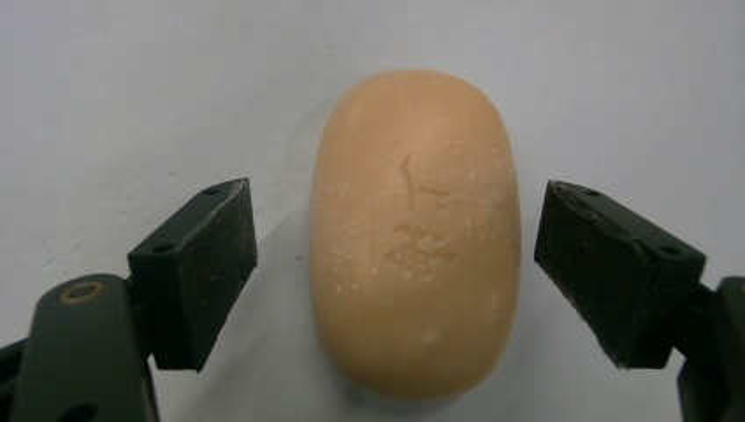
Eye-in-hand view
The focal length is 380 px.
The width of the soap bar is 6 cm.
From the lens, the soap bar is about 10 cm away.
Judging from the image, the soap bar is about 9 cm long.
